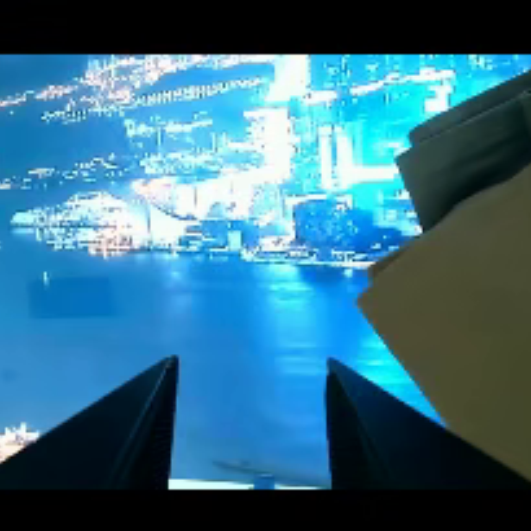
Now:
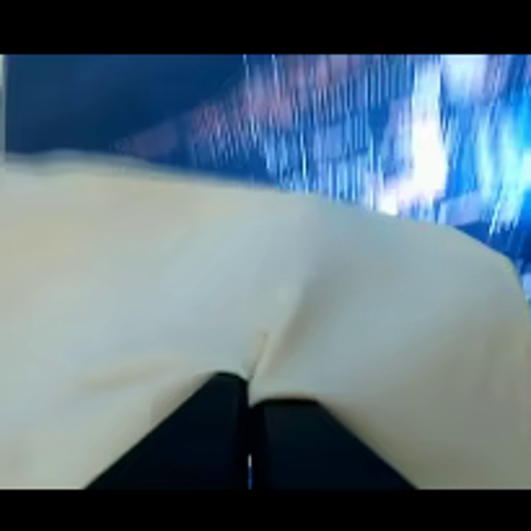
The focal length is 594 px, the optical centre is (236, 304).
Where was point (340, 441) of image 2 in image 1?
on the gripper
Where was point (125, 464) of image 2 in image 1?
on the gripper
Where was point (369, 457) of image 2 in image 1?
on the gripper
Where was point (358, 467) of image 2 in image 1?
on the gripper
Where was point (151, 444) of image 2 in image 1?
on the gripper
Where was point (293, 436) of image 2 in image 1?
on the gripper
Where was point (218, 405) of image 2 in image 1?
on the gripper
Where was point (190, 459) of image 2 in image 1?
on the gripper
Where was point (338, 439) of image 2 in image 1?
on the gripper
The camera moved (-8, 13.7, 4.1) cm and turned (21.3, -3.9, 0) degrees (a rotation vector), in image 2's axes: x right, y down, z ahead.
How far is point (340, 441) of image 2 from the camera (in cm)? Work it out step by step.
Match in image 1: it moves with the camera, so can't triangulate
Depth by eye ≈ 11.4 cm
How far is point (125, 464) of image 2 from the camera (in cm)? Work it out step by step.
Match in image 1: it moves with the camera, so can't triangulate
Depth by eye ≈ 10.5 cm
